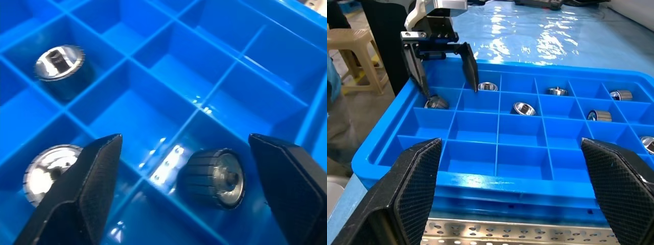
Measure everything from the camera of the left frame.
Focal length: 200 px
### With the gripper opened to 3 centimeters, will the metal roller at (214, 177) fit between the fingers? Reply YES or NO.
NO.

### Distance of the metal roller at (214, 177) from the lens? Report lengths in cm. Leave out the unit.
10.4

